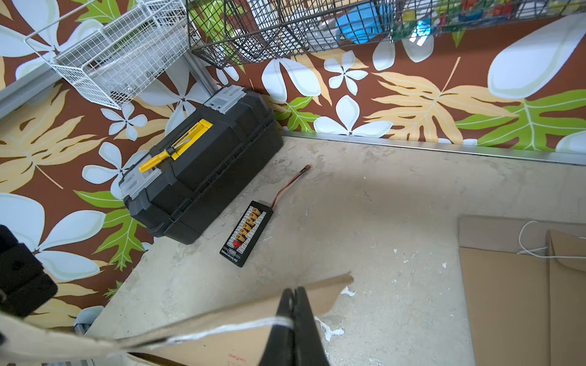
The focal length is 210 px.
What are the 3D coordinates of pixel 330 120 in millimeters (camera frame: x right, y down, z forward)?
(112, -166, 593)

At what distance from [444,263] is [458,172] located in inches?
6.98

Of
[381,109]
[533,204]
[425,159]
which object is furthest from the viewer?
[381,109]

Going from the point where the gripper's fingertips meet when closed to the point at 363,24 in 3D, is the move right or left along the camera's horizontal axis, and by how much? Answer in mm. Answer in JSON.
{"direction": "right", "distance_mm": 85}

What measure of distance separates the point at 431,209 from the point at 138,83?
0.636 m

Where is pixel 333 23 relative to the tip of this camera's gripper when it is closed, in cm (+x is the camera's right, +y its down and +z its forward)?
(5.5, -24.8, 17.8)

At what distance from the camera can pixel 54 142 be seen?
458 mm

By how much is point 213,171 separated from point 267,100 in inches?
11.35

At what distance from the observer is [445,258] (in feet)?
1.092

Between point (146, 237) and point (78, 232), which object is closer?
point (78, 232)

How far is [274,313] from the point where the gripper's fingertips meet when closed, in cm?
21.9

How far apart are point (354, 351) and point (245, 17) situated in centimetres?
63.5

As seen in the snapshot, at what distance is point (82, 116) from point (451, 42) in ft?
2.549

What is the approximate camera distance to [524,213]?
1.077 ft

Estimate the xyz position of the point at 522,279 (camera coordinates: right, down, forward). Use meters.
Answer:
(0.320, 0.125, 0.284)

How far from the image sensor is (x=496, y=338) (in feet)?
0.865

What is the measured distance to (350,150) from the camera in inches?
21.21

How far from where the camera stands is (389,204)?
0.417 meters

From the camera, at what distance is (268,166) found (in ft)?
2.038

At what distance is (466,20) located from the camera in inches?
8.09

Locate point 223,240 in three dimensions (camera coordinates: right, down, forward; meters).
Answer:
(-0.173, 0.138, 0.526)

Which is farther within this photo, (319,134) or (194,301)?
(319,134)

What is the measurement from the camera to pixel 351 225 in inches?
16.65

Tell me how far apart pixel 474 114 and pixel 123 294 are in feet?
3.015

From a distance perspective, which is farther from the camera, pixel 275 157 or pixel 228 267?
pixel 275 157

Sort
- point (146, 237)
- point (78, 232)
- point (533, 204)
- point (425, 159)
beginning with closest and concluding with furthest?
1. point (533, 204)
2. point (425, 159)
3. point (78, 232)
4. point (146, 237)

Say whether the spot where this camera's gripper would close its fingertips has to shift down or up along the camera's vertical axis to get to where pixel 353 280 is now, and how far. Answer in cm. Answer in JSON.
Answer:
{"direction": "down", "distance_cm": 11.1}
